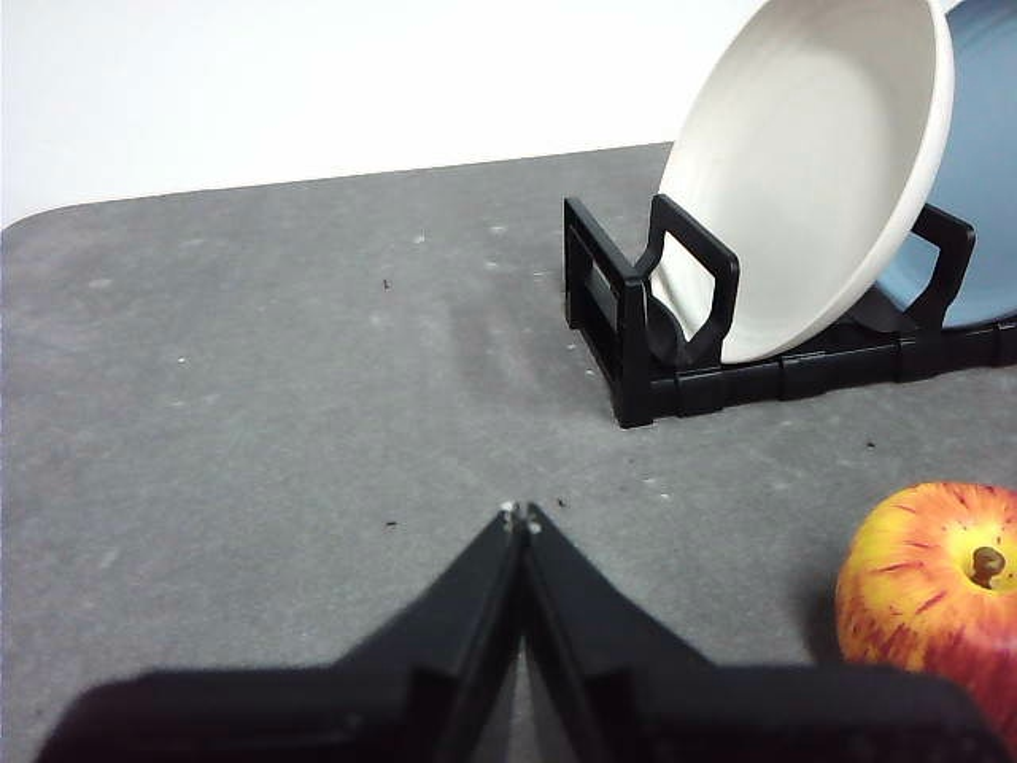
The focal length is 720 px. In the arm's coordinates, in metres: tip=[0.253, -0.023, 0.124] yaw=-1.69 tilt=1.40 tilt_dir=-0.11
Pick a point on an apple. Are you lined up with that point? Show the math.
Apple: pixel (938, 590)
Going straight down, the gripper lands: below the image
Error right in the image ≈ 0.103 m
Error up in the image ≈ 0.031 m
Image right, in the arm's axes = (cos(yaw), sin(yaw)) = (cos(-1.69), sin(-1.69)) = (-0.119, -0.993)
Image up, in the arm's axes = (-sin(yaw), cos(yaw)) = (0.993, -0.119)
Move = error right × image right + error up × image up = 0.103 × (-0.119, -0.993) + 0.031 × (0.993, -0.119) = (0.019, -0.106) m
Goal = tip + move = (0.253, -0.023) + (0.019, -0.106) = (0.272, -0.129) m
Length of the move = √(0.019² + (-0.106)²) = 0.108 m
Lined up (within 0.02 m)? 0.108 ≥ 0.02, so no
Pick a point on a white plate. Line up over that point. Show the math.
White plate: pixel (803, 167)
Going straight down, the gripper lands: below the image
Error right in the image ≈ 0.147 m
Error up in the image ≈ 0.279 m
Image right, in the arm's axes = (cos(yaw), sin(yaw)) = (cos(-1.69), sin(-1.69)) = (-0.119, -0.993)
Image up, in the arm's axes = (-sin(yaw), cos(yaw)) = (0.993, -0.119)
Move = error right × image right + error up × image up = 0.147 × (-0.119, -0.993) + 0.279 × (0.993, -0.119) = (0.260, -0.179) m
Goal = tip + move = (0.253, -0.023) + (0.260, -0.179) = (0.513, -0.202) m
Length of the move = √(0.260² + (-0.179)²) = 0.316 m
Already lined up (within 0.02 m)? 0.316 ≥ 0.02, so no
